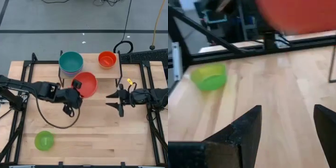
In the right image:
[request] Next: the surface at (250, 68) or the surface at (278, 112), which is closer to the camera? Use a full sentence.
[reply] Looking at the surface at (250, 68) and the surface at (278, 112), what sits nearer the lens is the surface at (278, 112).
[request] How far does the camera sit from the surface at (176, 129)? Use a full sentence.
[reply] The depth of the surface at (176, 129) is 39.4 centimetres.
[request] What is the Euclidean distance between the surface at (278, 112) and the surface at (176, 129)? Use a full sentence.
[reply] The segment joining the surface at (278, 112) and the surface at (176, 129) has a length of 25.2 centimetres.
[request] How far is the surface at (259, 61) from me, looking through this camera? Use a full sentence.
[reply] Measured from the camera, the surface at (259, 61) is 59.6 centimetres away.
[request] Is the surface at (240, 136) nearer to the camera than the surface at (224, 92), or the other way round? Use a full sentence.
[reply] For the surface at (224, 92) versus the surface at (240, 136), closer to the camera is the surface at (240, 136).
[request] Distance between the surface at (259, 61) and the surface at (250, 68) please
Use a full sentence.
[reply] Measured in 3D, the distance from the surface at (259, 61) to the surface at (250, 68) is 5.3 centimetres.
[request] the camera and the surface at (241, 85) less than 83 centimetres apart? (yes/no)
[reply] Yes
